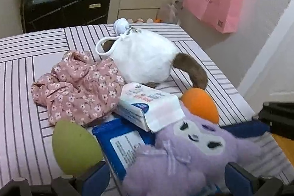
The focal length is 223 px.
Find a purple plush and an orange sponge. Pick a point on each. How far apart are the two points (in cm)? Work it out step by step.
Purple plush: at (186, 161), depth ≈ 16.6 cm
Orange sponge: at (199, 104), depth ≈ 24.2 cm
Offset across the image ≈ 5.1 cm
Depth offset = 24.2 - 16.6 = 7.6 cm
Distance = √(offset across the image² + depth offset²) = √(5.1² + 7.6²) = 9.2 cm
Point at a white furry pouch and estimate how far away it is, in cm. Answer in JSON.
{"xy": [145, 57], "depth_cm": 23.7}
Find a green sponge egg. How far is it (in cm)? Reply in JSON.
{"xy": [73, 150], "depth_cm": 16.7}
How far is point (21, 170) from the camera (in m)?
0.170
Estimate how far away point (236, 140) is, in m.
0.189
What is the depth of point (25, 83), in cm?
23.1
